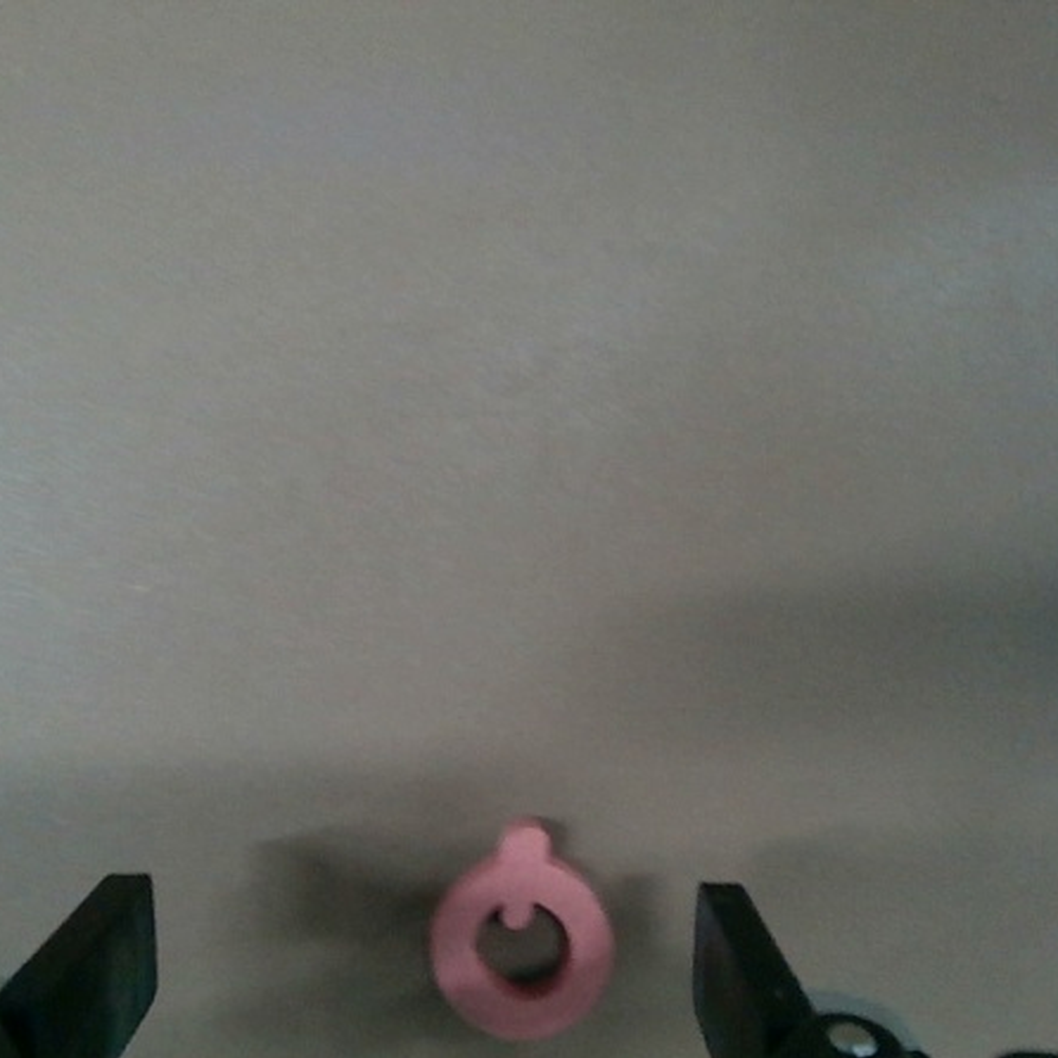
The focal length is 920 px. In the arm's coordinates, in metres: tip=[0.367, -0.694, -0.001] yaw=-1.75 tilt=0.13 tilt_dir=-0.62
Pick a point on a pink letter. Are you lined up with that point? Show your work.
Pink letter: at (525, 947)
Where the gripper would land: (426, 925)
Error right in the picture ≈ 0.018 m
Error up in the picture ≈ -0.007 m
Picture right, in the arm's axes = (cos(yaw), sin(yaw)) = (cos(-1.75), sin(-1.75)) = (-0.178, -0.984)
Picture up, in the arm's axes = (-sin(yaw), cos(yaw)) = (0.984, -0.178)
Move = error right · picture right + error up · picture up = 0.018 · (-0.178, -0.984) + (-0.007) · (0.984, -0.178) = (-0.010, -0.016) m
Goal = tip + move = (0.367, -0.694) + (-0.010, -0.016) = (0.357, -0.710) m
Distance to move = √((-0.010)² + (-0.016)²) = 0.019 m
Lined up (within 0.02 m)? 0.019 < 0.02, so yes
